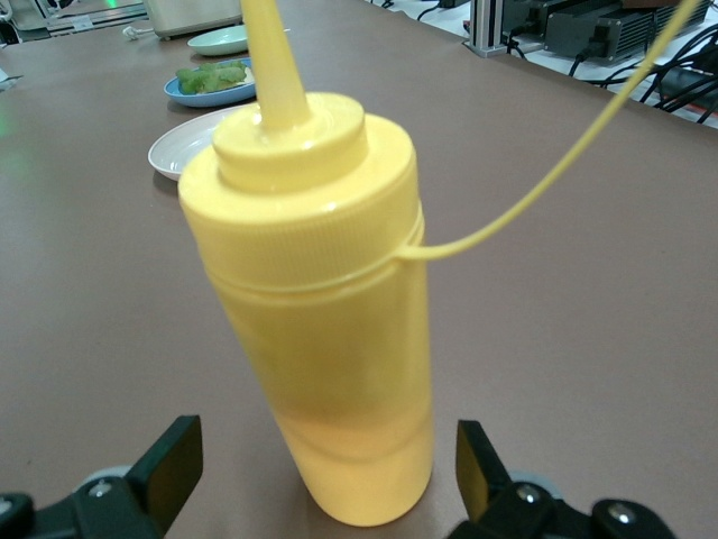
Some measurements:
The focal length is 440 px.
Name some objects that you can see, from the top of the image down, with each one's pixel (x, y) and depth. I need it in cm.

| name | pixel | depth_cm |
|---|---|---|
| white plate | [232, 39] | 101.0 |
| green lettuce | [209, 78] | 68.3 |
| blue plate | [247, 91] | 66.4 |
| white plate | [169, 154] | 52.2 |
| yellow squeeze bottle | [300, 210] | 8.9 |

